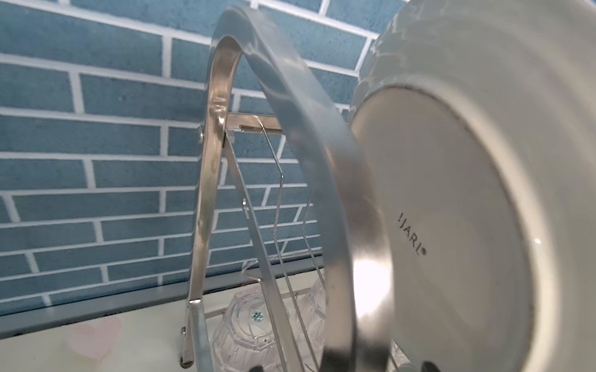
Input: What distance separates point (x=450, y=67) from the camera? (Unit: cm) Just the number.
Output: 10
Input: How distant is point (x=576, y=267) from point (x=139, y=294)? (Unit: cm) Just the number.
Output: 51
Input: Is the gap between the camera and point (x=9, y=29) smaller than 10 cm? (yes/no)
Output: no
